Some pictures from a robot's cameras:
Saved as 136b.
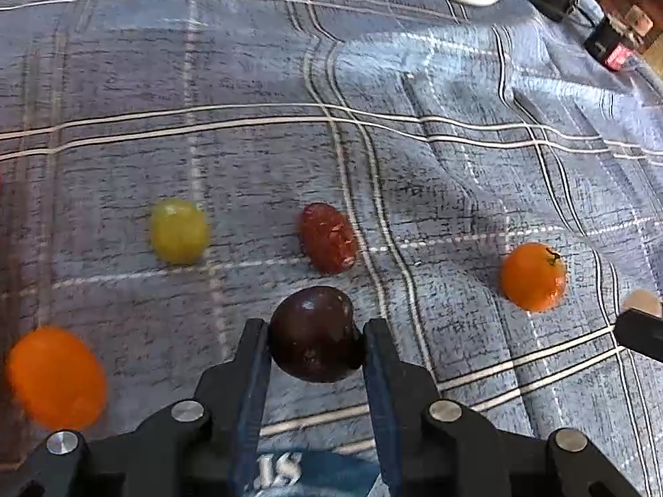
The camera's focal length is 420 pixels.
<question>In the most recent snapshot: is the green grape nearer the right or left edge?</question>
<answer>left</answer>
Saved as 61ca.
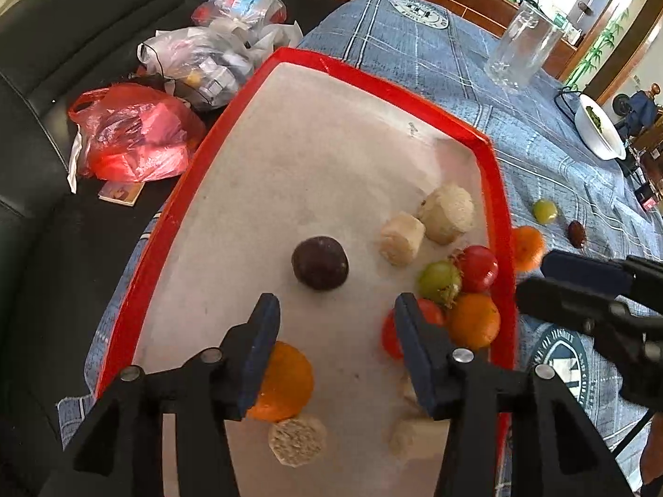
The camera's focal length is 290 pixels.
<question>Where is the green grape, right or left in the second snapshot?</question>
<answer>right</answer>
